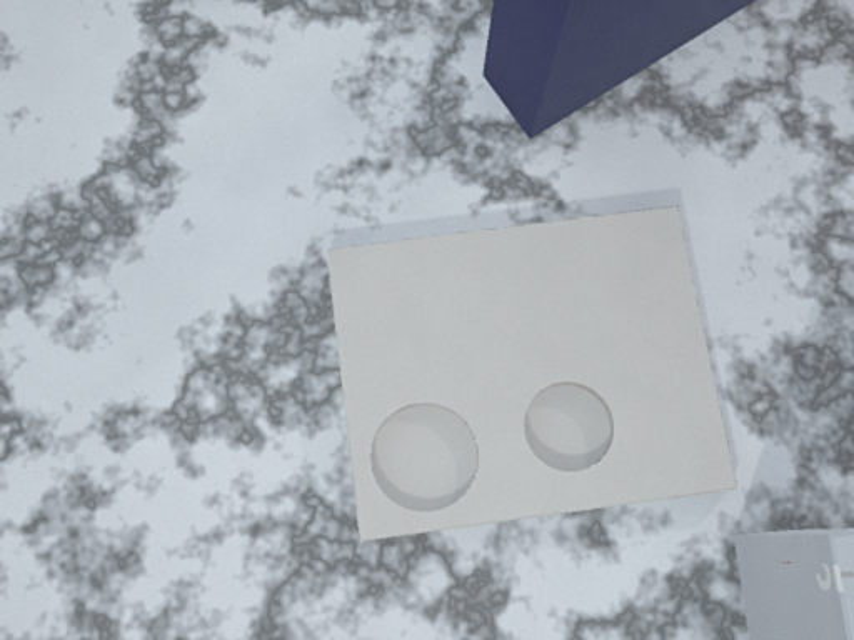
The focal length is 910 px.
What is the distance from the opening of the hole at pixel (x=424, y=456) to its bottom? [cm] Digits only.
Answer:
0.4
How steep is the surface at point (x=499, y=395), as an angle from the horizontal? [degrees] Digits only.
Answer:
0
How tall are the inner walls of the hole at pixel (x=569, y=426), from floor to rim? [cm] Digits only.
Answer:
0.5
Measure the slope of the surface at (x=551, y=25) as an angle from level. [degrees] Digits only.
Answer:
90
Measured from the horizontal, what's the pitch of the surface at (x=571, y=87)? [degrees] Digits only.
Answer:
90
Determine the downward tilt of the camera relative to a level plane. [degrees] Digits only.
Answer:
77
